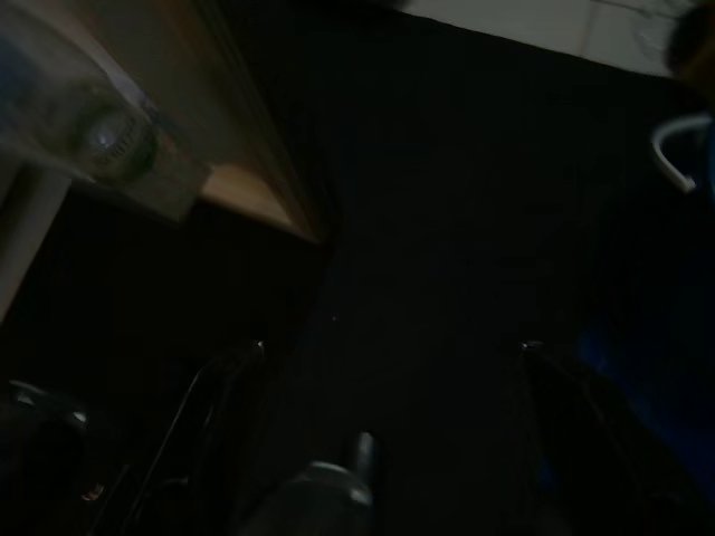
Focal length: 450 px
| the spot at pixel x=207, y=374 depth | 8.4 centimeters |
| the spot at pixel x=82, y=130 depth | 20.4 centimeters |
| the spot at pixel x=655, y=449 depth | 7.1 centimeters |
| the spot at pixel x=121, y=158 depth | 21.7 centimeters |
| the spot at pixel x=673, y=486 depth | 6.5 centimeters |
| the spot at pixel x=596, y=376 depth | 8.7 centimeters |
